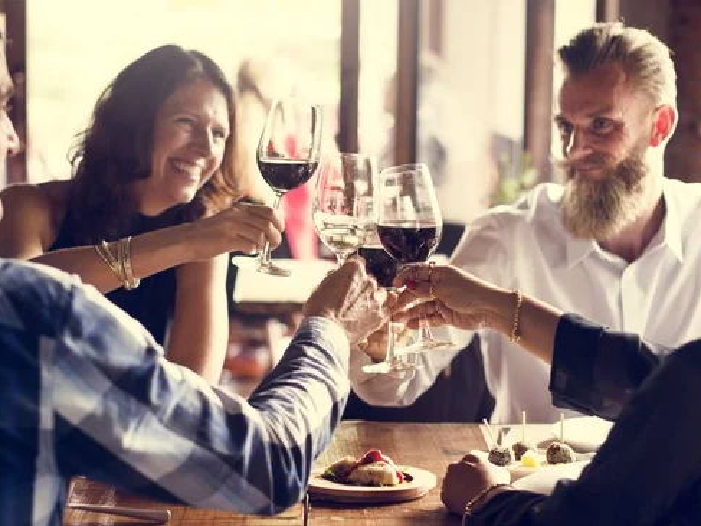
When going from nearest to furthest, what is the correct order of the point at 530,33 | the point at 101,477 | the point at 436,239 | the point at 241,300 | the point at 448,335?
the point at 101,477 < the point at 436,239 < the point at 448,335 < the point at 241,300 < the point at 530,33

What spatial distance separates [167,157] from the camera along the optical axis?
275 centimetres

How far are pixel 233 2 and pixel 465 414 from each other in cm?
377

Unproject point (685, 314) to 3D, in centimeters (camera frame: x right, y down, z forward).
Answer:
(76, 12, 275)

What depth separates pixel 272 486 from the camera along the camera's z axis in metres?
1.38

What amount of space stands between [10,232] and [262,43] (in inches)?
144

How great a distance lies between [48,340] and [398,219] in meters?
0.84

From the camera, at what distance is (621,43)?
112 inches

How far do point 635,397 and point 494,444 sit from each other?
2.65ft

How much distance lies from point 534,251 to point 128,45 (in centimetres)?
392

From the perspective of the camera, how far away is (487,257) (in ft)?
9.36

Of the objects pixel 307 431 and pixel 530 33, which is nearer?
pixel 307 431

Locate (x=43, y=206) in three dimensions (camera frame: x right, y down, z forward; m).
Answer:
(-0.70, -0.13, 2.75)

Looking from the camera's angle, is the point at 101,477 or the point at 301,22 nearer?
the point at 101,477

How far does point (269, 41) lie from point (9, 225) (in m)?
3.66

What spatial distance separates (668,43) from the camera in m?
5.57

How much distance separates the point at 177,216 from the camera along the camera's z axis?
285cm

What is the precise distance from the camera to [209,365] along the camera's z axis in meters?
2.70

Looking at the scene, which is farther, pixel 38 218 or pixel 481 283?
pixel 38 218

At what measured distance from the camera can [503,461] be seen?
6.51ft

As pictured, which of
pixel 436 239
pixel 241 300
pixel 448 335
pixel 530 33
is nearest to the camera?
pixel 436 239

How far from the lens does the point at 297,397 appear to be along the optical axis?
147cm

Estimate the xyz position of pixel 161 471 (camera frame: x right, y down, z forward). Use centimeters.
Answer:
(-20, 22, 129)
